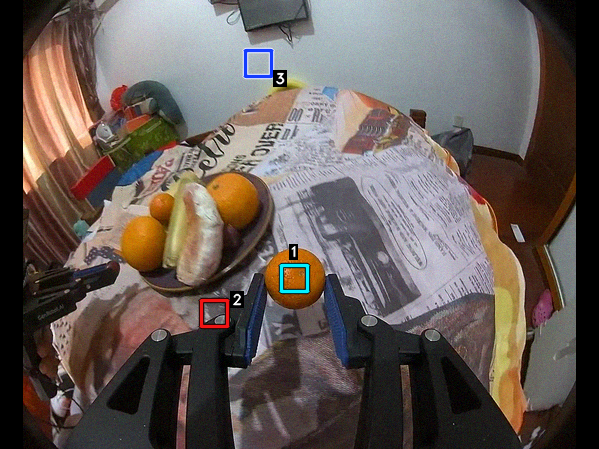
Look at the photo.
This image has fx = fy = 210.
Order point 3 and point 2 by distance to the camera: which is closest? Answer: point 2
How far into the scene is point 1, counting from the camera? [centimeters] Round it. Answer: 11 cm
